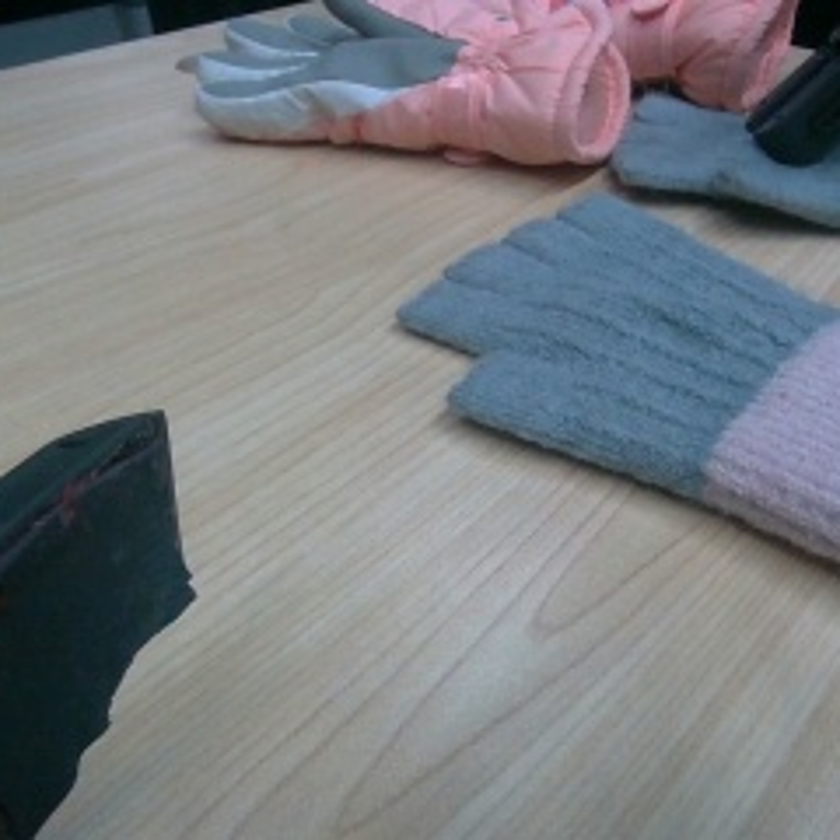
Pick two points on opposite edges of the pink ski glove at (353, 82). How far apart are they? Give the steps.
Physical size ≈ 19.2 cm
Endpoints: (201, 82), (628, 82)
Size in the image = 628 − 201 = 427 px
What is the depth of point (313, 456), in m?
0.187
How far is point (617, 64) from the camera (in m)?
0.321
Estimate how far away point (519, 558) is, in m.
0.162
